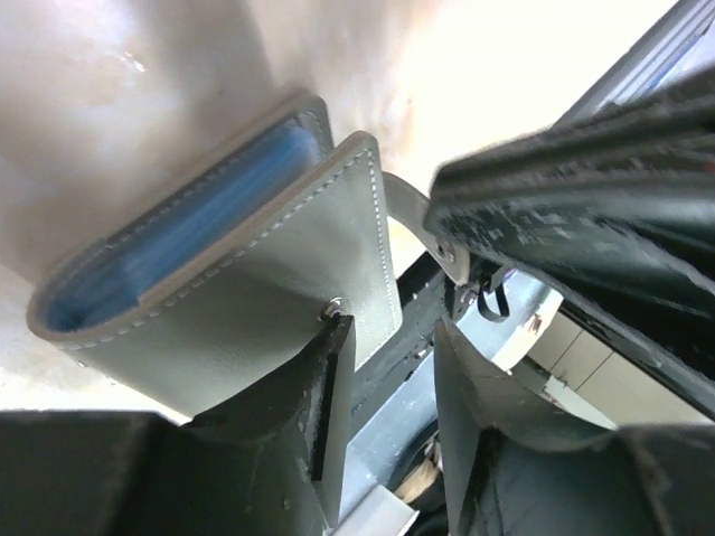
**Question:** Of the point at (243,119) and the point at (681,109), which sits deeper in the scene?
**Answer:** The point at (243,119) is more distant.

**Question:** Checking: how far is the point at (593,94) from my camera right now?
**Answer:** The depth is 29.4 centimeters.

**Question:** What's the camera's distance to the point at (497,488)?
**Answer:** It's roughly 5.7 centimeters from the lens.

